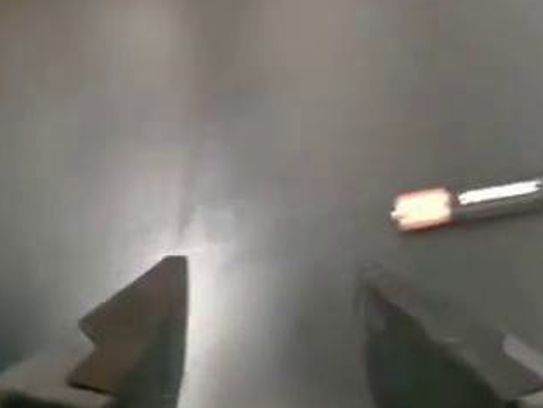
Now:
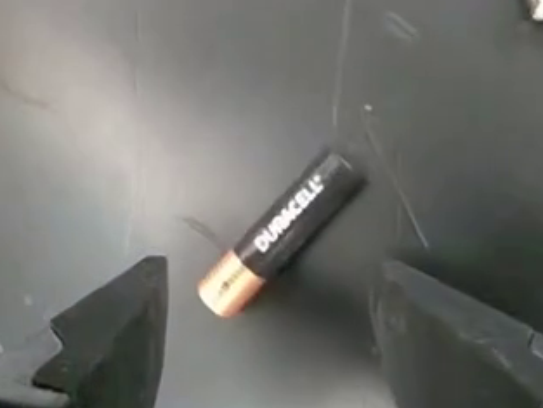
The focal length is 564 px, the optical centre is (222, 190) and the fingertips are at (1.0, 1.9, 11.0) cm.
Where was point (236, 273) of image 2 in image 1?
[436, 205]
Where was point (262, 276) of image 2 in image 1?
[449, 218]
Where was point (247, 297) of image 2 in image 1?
[425, 225]
